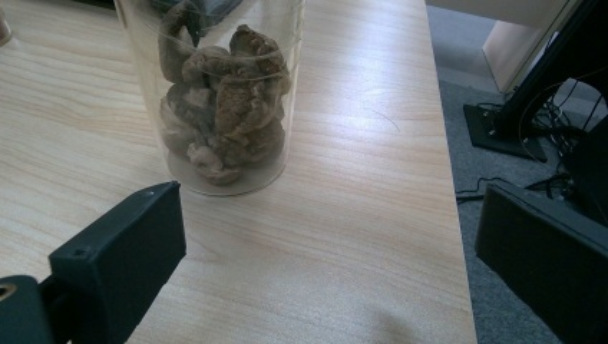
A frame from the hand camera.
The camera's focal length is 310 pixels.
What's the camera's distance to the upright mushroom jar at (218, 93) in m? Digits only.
0.11
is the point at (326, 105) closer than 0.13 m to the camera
no
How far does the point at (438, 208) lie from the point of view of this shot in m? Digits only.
0.16
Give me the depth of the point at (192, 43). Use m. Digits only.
0.10
